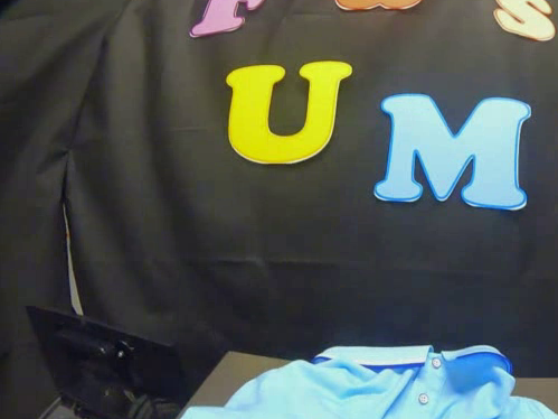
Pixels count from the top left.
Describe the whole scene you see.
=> A black fabric backdrop fills most of the view, with colorful cutout letters on it, including a yellow U and a blue M, and others cut off at the top. A light blue collared shirt lies on a surface at the bottom. A dark, flat object stands at the lower left.
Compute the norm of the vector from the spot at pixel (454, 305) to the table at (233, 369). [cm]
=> 62.4 centimetres
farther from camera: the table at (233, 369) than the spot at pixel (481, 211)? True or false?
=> False
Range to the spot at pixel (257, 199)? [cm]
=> 92.6 centimetres
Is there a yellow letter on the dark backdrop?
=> Yes, a yellow letter U is on the dark backdrop.
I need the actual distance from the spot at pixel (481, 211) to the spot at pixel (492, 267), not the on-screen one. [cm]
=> 15.4 centimetres
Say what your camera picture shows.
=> A light blue collared shirt lies in front of a black cloth backdrop decorated with colorful letters, with a dark flat object off to the left.
